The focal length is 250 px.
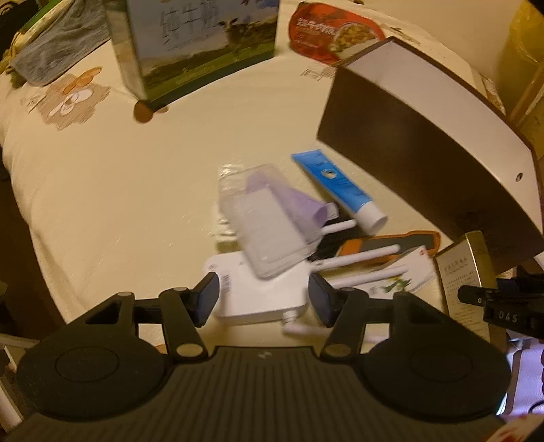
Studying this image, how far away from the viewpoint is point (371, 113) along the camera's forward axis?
0.804 ft

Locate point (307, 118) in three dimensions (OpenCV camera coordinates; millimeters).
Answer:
(63, -145, 352)

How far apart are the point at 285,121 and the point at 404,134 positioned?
17.1cm

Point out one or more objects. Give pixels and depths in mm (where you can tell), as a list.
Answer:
- white medicine box (398, 275): 211 mm
- clear plastic case (272, 224)
- red food packet (326, 34): 404 mm
- white router (258, 292): 194 mm
- milk carton box (204, 44): 311 mm
- blue tube (337, 185): 267 mm

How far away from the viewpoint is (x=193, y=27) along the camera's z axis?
274mm

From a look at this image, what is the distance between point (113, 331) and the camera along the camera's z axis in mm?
61

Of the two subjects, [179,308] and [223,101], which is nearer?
[179,308]

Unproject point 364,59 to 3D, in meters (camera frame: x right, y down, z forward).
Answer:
(0.139, -0.218, 0.284)

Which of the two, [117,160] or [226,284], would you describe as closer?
[226,284]

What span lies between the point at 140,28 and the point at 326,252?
13.46 inches

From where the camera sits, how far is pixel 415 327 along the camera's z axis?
0.209 ft

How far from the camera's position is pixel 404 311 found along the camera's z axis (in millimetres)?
76

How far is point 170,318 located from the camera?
77 millimetres

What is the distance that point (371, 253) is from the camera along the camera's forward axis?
218 mm

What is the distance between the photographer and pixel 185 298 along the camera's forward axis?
104 millimetres

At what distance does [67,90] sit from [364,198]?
0.61 metres

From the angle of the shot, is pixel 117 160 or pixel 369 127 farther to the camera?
pixel 117 160

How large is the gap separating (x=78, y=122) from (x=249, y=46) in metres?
0.33
